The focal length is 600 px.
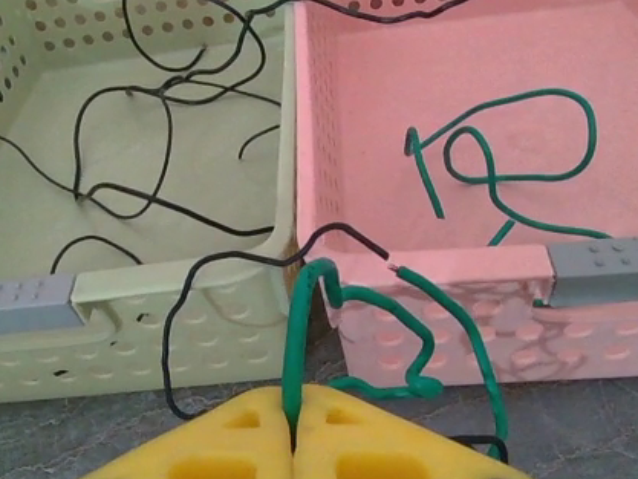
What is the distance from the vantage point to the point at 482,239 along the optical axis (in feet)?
0.874

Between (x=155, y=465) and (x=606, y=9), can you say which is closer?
(x=155, y=465)

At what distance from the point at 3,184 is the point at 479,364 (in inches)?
11.14

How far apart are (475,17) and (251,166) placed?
0.628 ft

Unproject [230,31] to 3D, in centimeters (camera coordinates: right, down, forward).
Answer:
(-6.2, -14.6, 40.7)

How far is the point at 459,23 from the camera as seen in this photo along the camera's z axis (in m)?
0.390

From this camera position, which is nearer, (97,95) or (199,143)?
(199,143)

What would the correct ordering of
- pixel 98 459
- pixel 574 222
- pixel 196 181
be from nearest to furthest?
1. pixel 98 459
2. pixel 574 222
3. pixel 196 181

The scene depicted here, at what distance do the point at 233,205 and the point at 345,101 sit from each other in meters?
0.098

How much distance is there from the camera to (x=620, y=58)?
34.3cm

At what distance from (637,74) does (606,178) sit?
0.297 feet

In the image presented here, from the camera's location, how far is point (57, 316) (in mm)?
174

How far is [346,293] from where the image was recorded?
0.152 metres

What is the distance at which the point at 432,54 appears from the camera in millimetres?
371

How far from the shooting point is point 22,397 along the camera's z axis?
238 mm

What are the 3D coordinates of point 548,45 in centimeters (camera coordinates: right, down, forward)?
(14.0, -11.9, 36.2)

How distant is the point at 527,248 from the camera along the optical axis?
157 mm
